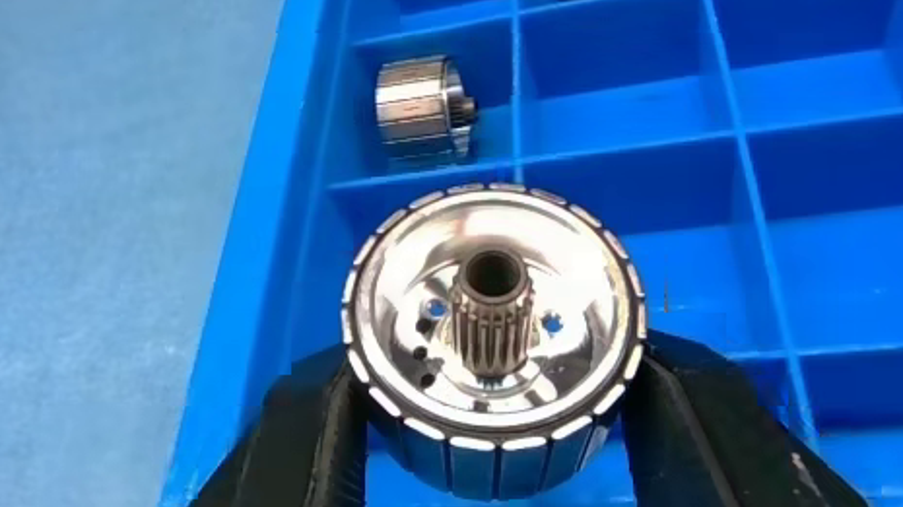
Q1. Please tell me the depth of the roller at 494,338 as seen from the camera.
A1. 90 mm.

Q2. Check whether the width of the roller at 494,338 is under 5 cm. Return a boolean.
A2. True

